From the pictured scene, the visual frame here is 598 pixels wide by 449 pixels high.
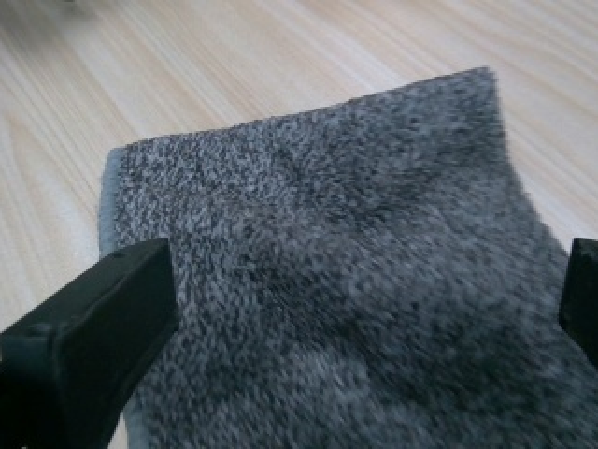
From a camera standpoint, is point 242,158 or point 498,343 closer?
point 498,343

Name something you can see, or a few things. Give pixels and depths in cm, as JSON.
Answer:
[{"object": "cloth", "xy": [348, 309], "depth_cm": 11.6}]

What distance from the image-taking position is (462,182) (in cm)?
14.7

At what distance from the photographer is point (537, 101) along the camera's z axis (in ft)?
0.530

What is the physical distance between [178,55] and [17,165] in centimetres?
8.2

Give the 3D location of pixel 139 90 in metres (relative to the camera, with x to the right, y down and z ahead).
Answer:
(-0.070, -0.059, 0.185)

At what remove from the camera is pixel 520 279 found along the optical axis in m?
0.118

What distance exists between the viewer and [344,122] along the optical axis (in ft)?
0.513

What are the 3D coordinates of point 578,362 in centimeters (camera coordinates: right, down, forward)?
(7.4, 3.7, 10.2)

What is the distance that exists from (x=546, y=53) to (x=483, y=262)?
0.114 metres

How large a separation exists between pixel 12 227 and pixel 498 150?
188 millimetres

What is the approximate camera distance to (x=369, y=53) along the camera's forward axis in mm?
181

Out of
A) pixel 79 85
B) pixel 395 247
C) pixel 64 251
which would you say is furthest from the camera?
pixel 79 85

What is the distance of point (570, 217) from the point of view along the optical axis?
140 millimetres

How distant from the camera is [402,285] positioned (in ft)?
0.389

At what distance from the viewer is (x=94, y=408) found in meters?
0.063

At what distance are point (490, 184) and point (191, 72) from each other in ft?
0.450

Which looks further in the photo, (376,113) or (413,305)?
(376,113)
